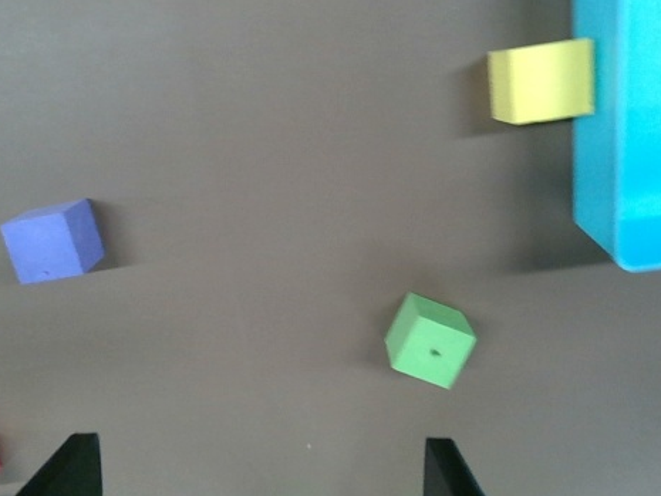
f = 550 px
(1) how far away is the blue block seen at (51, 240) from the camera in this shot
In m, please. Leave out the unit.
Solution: 0.497
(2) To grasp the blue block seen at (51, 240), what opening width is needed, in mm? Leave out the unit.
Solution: 82
